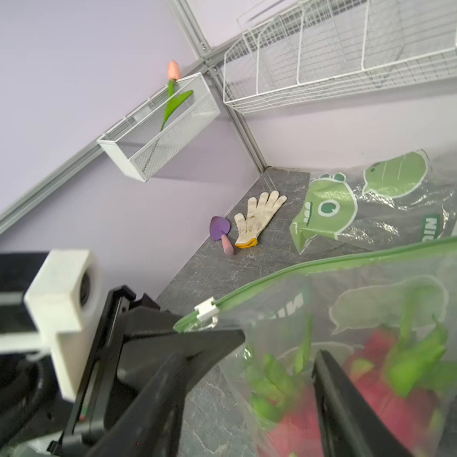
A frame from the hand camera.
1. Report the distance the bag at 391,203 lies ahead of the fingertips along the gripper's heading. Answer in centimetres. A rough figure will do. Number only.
35
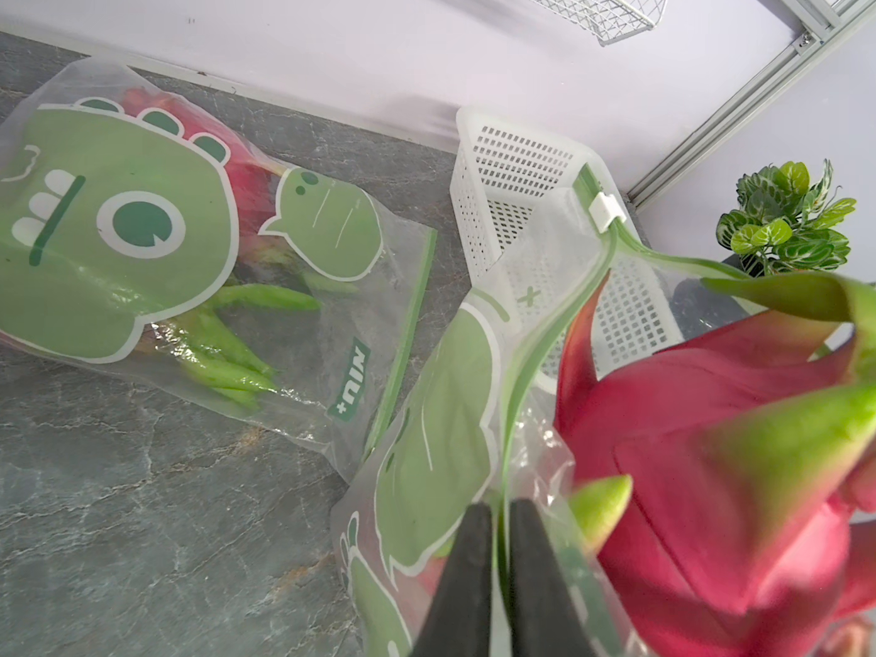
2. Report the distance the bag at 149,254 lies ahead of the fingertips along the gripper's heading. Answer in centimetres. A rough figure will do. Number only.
19
